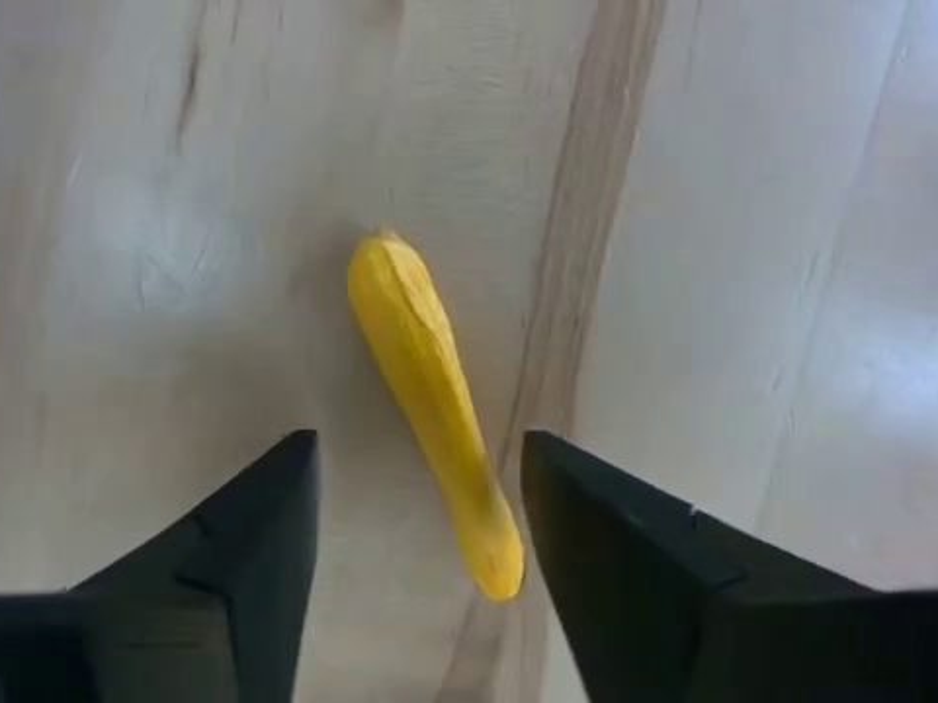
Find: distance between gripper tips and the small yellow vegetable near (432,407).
9 millimeters
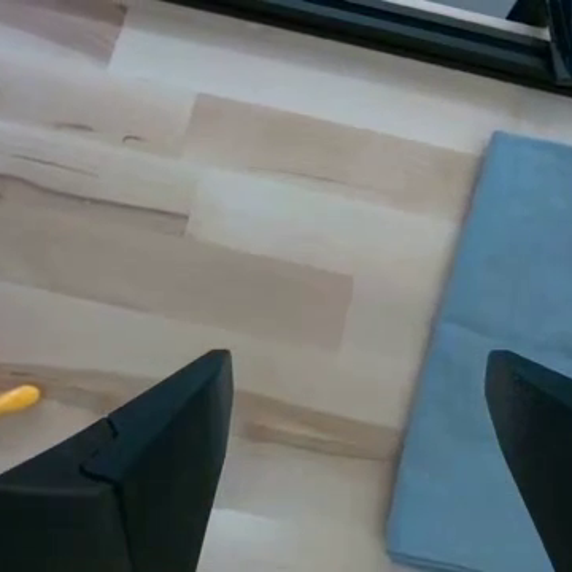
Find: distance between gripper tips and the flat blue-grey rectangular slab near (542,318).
203 millimeters
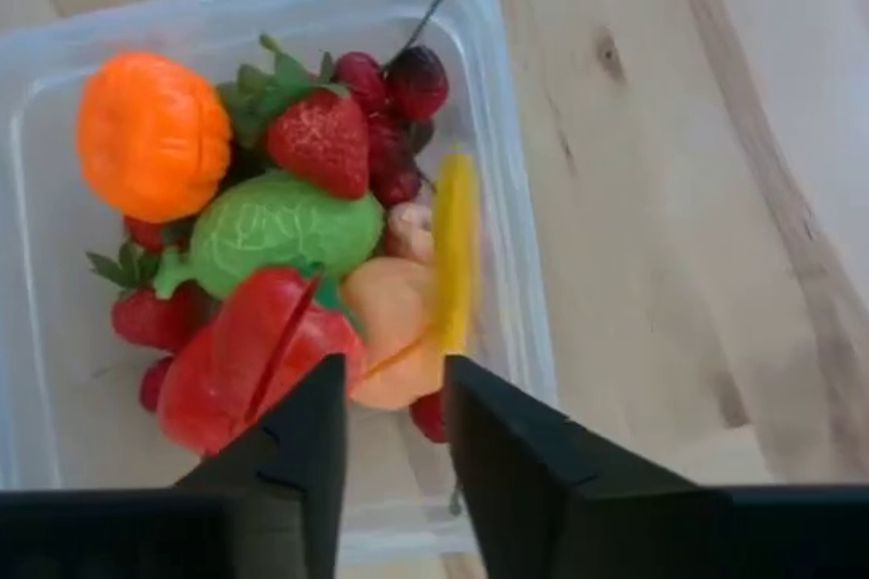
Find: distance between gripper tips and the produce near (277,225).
76 millimeters
